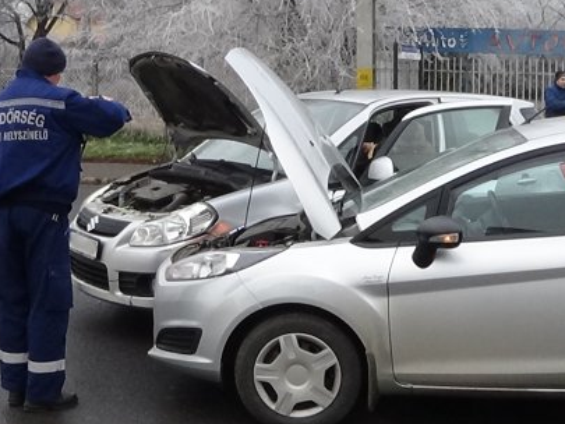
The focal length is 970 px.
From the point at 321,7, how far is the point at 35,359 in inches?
496

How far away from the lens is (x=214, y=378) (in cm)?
467

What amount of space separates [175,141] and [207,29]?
10.5m

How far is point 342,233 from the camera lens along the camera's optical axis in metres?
4.58

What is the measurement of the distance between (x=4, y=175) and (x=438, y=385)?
2268 millimetres

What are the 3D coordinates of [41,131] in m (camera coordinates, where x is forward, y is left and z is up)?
(4.59, 1.16, 0.39)

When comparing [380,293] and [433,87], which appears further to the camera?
[433,87]

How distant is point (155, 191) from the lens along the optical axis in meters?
6.49

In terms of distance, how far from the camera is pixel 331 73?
675 inches

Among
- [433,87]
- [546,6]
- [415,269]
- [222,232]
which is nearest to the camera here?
[415,269]

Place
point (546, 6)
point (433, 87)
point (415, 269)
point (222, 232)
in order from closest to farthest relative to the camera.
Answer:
point (415, 269) < point (222, 232) < point (433, 87) < point (546, 6)

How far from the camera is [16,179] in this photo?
15.0 feet

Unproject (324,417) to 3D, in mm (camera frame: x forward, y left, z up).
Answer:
(4536, -192, -957)

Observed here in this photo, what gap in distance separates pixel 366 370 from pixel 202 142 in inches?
112

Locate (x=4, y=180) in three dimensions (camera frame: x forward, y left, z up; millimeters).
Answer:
(4591, 1343, 151)

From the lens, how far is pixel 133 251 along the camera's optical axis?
5.90 metres

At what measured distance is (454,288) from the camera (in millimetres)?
4328

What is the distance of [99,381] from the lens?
538 cm

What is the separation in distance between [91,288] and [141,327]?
0.60 m

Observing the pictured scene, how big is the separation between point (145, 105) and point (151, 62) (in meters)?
16.2

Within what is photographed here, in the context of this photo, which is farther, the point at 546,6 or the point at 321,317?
the point at 546,6

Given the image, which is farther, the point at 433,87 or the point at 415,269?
the point at 433,87

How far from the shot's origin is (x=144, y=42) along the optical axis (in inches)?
716
